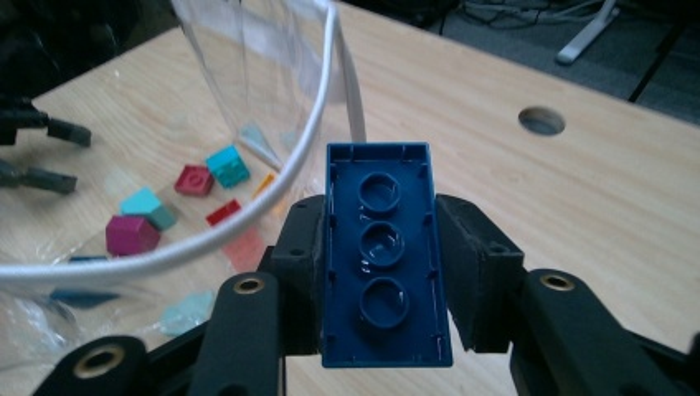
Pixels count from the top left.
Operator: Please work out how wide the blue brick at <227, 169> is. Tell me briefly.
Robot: Width-wise, the blue brick at <227, 169> comes in at 3.1 centimetres.
